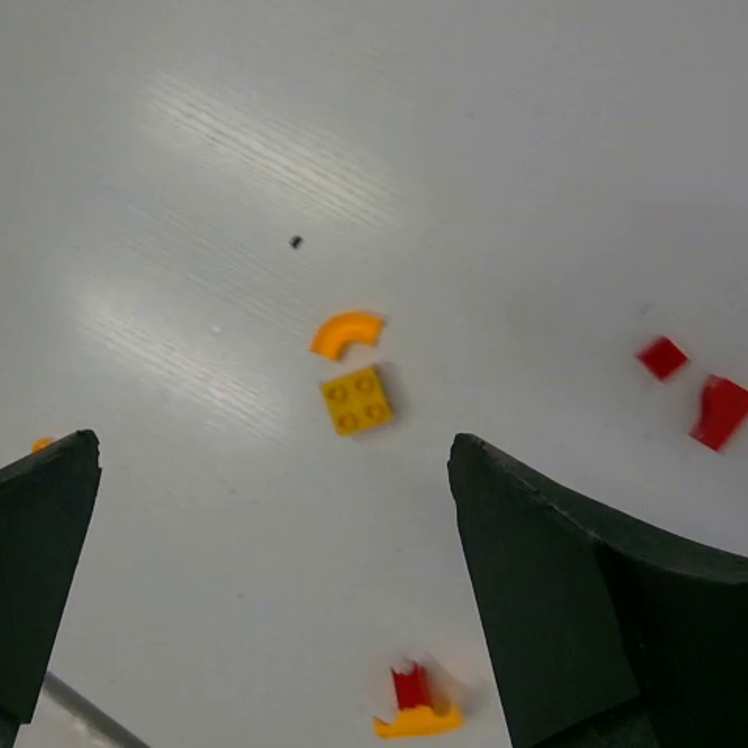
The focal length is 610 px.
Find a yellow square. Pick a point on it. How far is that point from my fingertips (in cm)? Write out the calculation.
Where the fingertips would meet: at (270, 446), depth ≈ 14.9 cm
Yellow square: at (356, 399), depth ≈ 33.6 cm
Ahead = object depth - fingertip depth = 33.6 - 14.9 = 18.7 cm
Right of the fingertips ≈ 4.0 cm
Down from the fingertips ≈ -0.3 cm
Straight-line distance = sqrt(ahead^2 + right^2 + down^2) = sqrt(18.7^2 + 4.0^2 + (-0.3)^2) = 19.1 cm
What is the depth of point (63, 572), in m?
0.128
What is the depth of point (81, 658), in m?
0.425
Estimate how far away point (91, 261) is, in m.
0.391
